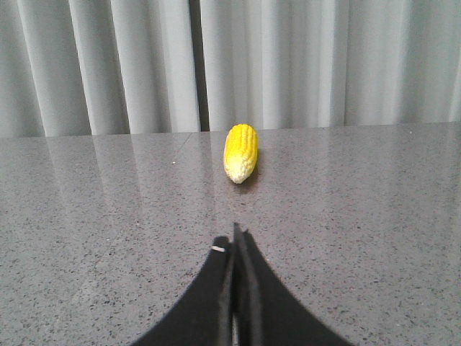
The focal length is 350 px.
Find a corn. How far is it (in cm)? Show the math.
Pixel: (240, 153)
Edges: (224, 153), (258, 153)
Size in pixels = 258 - 224 = 34 px
Actual size: about 4.8 cm
Distance from the camera = focal length * actual size / size in pixels = 350 * 4.8 / 34 = 49.4 cm
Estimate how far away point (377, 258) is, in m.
0.295
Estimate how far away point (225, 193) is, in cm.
43.7
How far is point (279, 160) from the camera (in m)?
0.548
